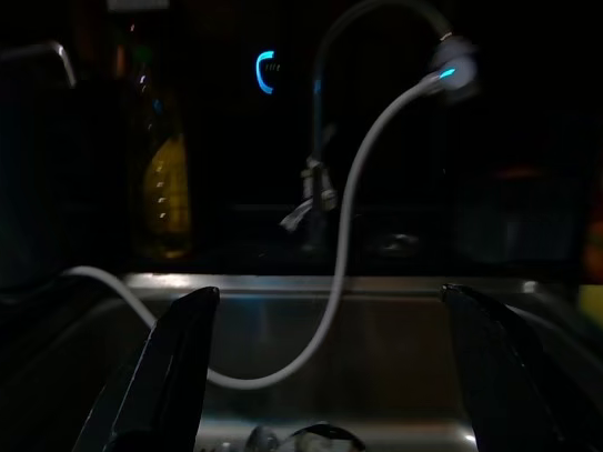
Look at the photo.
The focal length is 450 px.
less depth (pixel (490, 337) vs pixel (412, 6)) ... pixel (490, 337)
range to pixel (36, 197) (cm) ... 46.2
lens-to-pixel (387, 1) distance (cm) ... 46.0
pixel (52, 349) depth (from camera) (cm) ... 42.0
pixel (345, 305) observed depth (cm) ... 53.5
